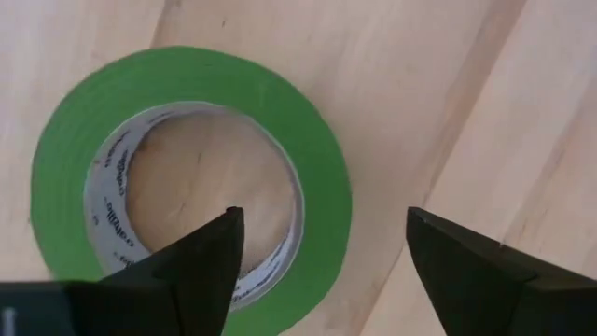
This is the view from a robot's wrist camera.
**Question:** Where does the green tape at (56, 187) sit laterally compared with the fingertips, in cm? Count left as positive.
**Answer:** +9.9

